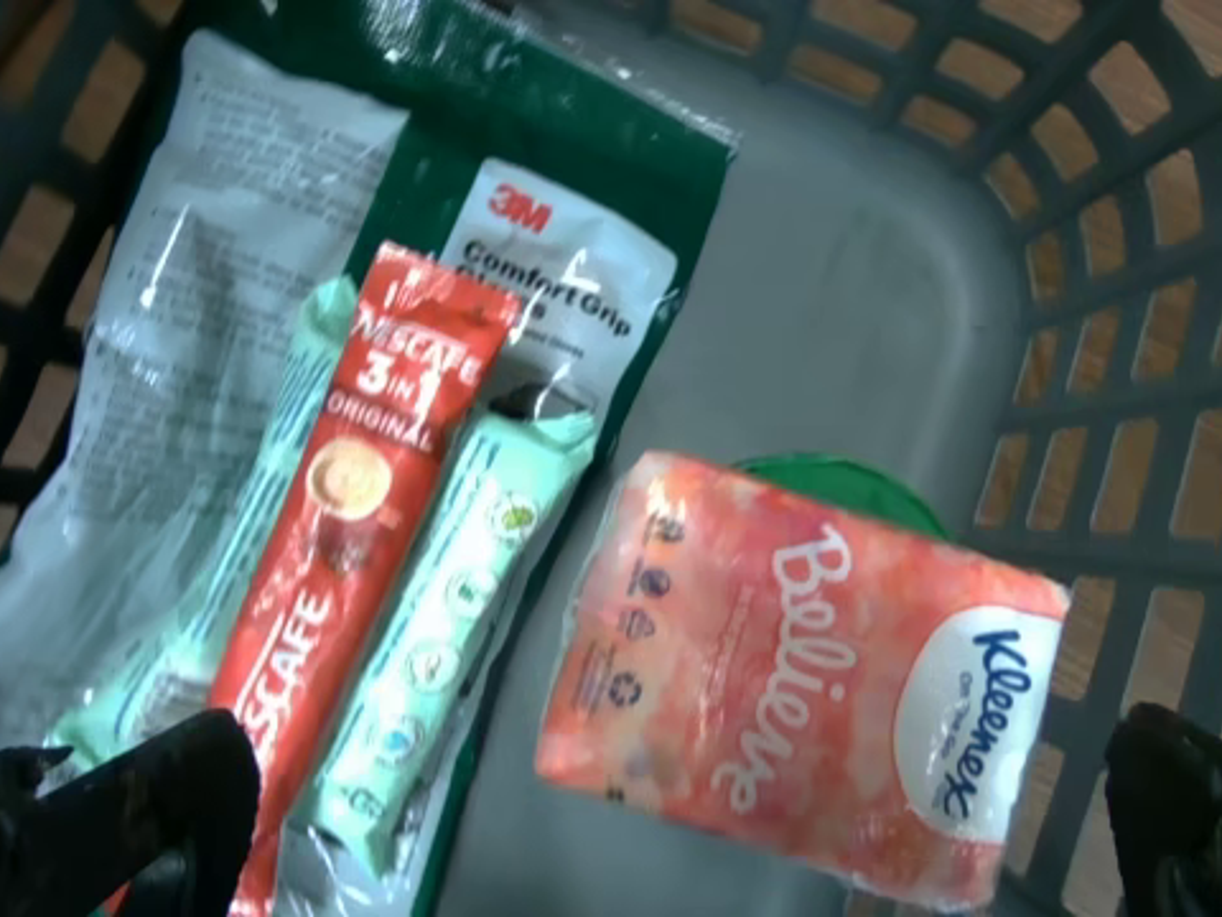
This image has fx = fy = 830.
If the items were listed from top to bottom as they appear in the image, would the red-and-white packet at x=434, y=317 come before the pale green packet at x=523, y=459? yes
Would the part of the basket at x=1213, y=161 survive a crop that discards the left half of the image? yes
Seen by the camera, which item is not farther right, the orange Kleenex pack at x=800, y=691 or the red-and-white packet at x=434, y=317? the red-and-white packet
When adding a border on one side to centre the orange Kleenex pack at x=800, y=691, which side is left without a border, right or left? left
